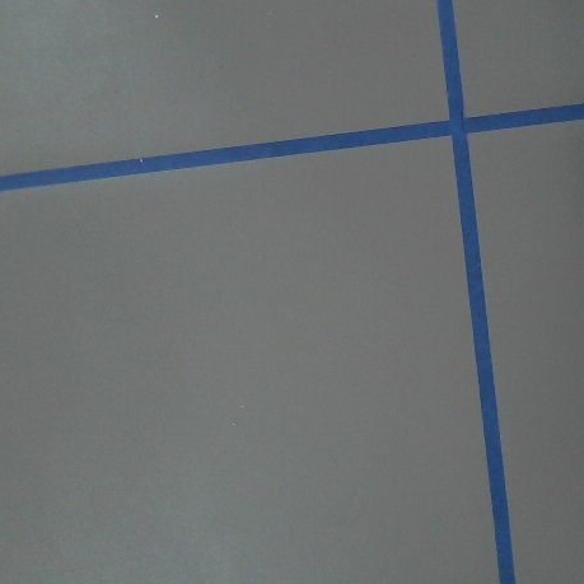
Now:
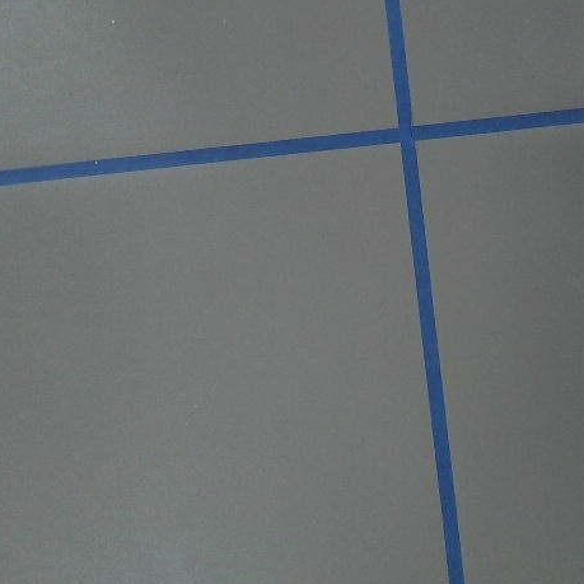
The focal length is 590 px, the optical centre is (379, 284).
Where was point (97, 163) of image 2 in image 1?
[142, 161]
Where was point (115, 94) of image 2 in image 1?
[159, 90]
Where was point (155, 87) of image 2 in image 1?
[200, 82]
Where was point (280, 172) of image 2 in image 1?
[327, 168]
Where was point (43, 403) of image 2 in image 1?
[93, 403]
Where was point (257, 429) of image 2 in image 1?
[305, 430]
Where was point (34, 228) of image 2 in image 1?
[82, 227]
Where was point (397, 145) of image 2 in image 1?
[448, 138]
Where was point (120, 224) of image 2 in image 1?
[166, 223]
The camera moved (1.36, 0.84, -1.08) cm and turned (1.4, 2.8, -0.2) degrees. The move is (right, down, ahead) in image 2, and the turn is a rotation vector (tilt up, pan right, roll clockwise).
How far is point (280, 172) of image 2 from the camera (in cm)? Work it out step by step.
Match in image 1: (327, 168)
Lens distortion: small
Corrected for the turn = (327, 168) rotated by (-1.4, -2.8, 0.2) degrees = (298, 182)
Disparity in x = 298 − 280 = 18 px
Pixels from centre = 298 − 379 = -81 px
Depth = (focal length × move right − pixels from centre × move ahead) ÷ disparity = (590 × 1.36 − (-81) × (-1.08)) ÷ 18 = (802.4 − 87.48) ÷ 18 = 714.92 ÷ 18 = 39.7 cm
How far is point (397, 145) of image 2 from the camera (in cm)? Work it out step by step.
Match in image 1: (448, 138)
Lens distortion: small
Corrected for the turn = (448, 138) rotated by (-1.4, -2.8, 0.2) degrees = (419, 154)
Disparity in x = 419 − 397 = 22 px
Pixels from centre = 419 − 379 = 40 px
Depth = (focal length × move right − pixels from centre × move ahead) ÷ disparity = (590 × 1.36 − 40 × (-1.08)) ÷ 22 = (802.4 − (-43.2)) ÷ 22 = 845.6 ÷ 22 = 38.4 cm
